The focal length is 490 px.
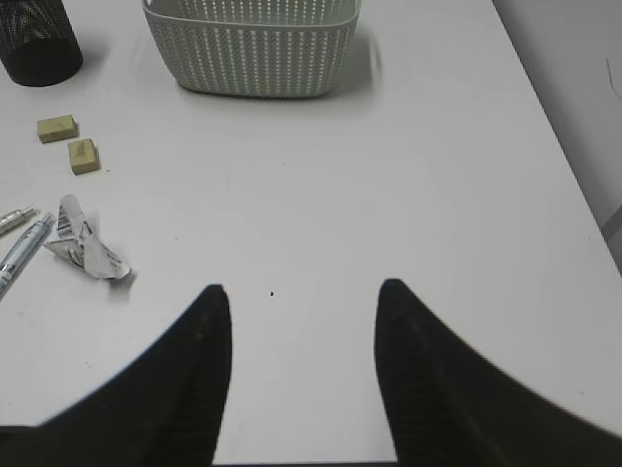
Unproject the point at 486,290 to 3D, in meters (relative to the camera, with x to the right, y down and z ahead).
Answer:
(0.135, 0.043, 0.382)

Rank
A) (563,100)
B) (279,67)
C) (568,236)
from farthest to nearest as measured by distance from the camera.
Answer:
1. (563,100)
2. (279,67)
3. (568,236)

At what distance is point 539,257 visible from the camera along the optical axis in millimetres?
401

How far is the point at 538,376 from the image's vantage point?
34.4 centimetres

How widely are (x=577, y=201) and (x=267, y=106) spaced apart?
30.4cm

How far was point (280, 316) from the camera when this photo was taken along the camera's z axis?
365 mm

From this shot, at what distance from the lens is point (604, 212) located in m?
0.443

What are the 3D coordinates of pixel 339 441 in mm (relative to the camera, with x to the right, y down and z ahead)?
(18, 131, 316)

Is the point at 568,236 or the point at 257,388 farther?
the point at 568,236

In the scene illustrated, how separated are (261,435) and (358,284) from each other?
0.420ft

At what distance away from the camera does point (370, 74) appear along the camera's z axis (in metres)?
0.535

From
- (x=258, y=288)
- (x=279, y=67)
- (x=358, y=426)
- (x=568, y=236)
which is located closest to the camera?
(x=358, y=426)

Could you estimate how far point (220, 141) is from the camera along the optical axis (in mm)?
469

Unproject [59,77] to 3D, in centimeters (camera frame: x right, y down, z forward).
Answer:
(-26.1, -16.2, 51.0)

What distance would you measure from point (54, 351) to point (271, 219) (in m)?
0.185

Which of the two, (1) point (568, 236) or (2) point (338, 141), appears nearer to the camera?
(1) point (568, 236)

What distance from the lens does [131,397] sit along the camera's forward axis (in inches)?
2.88

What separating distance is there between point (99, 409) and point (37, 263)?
0.366 metres

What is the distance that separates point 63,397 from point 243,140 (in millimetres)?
261

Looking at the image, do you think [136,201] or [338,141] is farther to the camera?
[338,141]

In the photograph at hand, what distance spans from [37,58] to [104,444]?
1.743ft

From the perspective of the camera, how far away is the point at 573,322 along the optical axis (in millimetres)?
368

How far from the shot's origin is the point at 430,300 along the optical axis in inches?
14.77
